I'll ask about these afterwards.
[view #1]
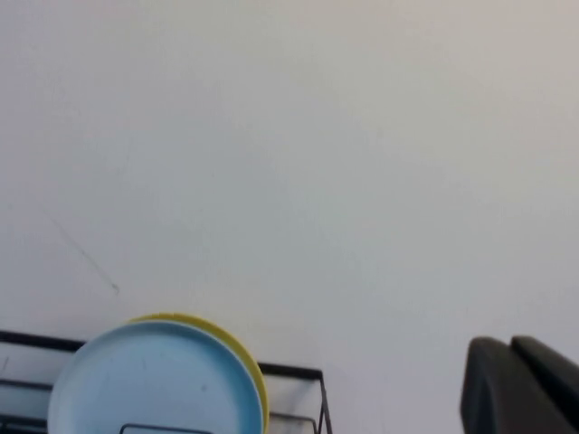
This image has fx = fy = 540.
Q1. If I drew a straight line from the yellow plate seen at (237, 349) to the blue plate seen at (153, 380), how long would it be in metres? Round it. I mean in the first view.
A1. Approx. 0.09 m

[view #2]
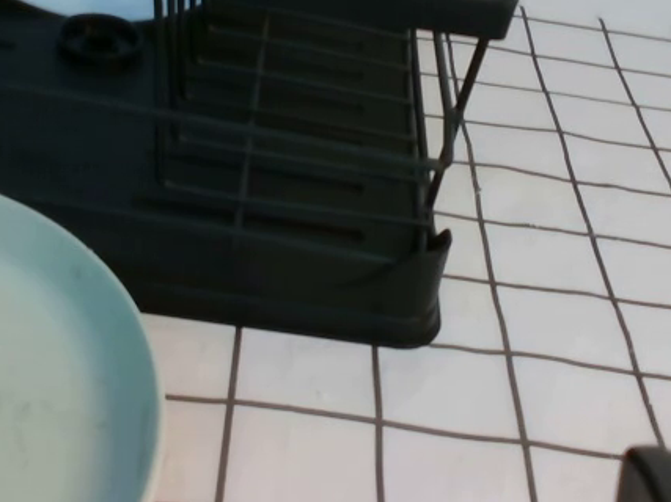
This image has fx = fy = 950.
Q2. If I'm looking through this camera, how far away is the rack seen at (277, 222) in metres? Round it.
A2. Approx. 0.37 m

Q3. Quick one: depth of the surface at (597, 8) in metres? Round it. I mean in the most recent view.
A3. Approx. 0.60 m

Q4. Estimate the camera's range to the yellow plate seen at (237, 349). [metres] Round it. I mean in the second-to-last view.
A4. Approx. 0.56 m

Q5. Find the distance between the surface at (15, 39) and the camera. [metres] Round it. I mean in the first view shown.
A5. Approx. 0.58 m

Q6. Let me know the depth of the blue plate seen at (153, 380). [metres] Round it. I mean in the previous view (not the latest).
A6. Approx. 0.55 m

